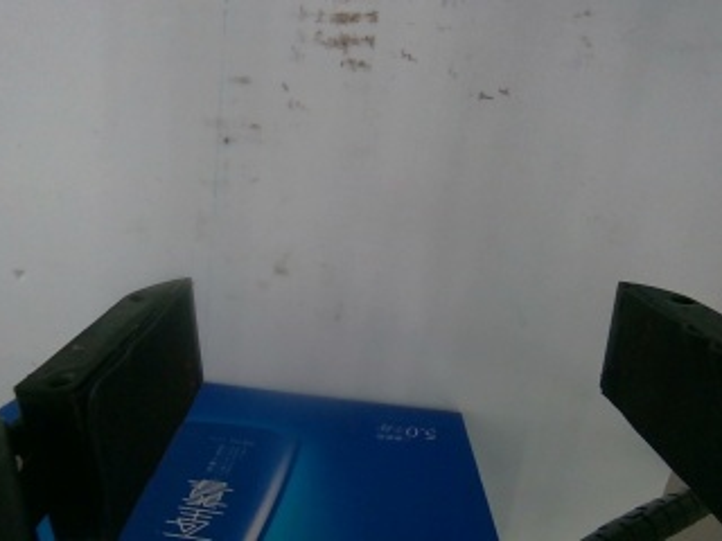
Quick one: depth of the spot at column 86, row 82? Answer: About 25.5 cm.
From the spot at column 86, row 82, how far is the spot at column 57, row 71? Answer: I get 1.6 cm.
In this picture, how far from the camera is the spot at column 307, row 233? Answer: Around 27.2 cm.
